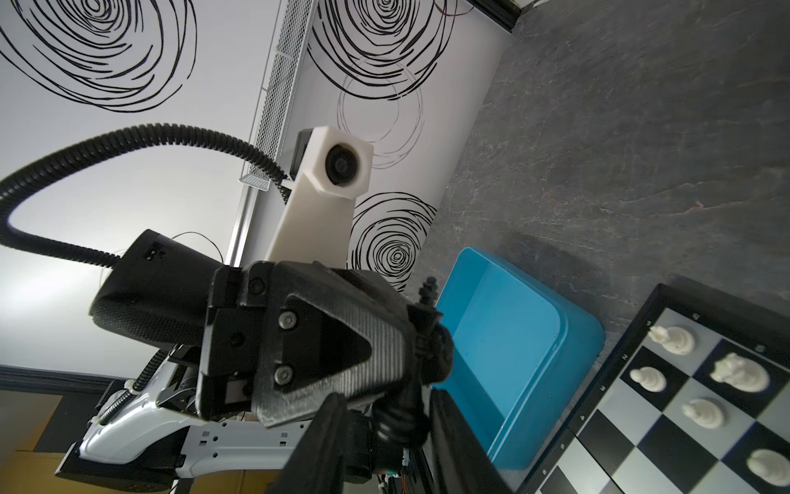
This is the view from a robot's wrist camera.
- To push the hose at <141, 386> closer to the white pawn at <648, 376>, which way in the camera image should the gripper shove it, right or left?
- right
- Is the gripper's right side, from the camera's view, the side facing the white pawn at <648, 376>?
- yes
